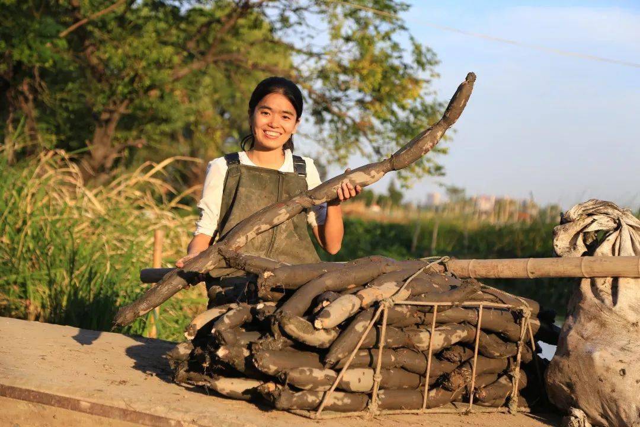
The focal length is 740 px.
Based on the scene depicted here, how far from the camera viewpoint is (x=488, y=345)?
3111mm

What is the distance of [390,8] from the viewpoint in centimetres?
1241

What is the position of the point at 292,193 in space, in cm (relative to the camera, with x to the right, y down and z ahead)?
(-14, -11, 390)

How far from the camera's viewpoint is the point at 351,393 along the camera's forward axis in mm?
2787

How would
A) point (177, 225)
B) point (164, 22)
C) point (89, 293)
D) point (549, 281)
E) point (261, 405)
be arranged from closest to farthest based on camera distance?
point (261, 405) < point (89, 293) < point (177, 225) < point (549, 281) < point (164, 22)

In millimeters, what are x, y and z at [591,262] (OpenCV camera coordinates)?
(1125, 202, 3072)

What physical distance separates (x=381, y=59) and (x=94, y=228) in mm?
6628

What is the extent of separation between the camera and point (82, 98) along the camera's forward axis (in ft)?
40.6

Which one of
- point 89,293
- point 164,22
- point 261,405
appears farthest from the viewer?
point 164,22

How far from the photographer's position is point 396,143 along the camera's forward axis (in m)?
13.0

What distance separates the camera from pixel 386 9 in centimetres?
1241

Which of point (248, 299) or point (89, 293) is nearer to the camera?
point (248, 299)

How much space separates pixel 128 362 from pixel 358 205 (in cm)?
1950

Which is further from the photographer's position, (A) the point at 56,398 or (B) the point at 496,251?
(B) the point at 496,251

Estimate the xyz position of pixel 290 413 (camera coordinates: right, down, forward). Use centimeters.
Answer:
(-11, 73, 272)

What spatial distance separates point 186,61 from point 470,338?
10.5 meters

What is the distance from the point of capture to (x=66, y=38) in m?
12.0

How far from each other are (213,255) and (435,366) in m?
1.02

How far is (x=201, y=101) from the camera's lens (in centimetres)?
1844

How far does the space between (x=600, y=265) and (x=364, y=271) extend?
982 mm

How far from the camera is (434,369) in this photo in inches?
117

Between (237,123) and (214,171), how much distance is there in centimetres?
2377

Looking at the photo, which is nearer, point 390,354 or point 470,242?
point 390,354
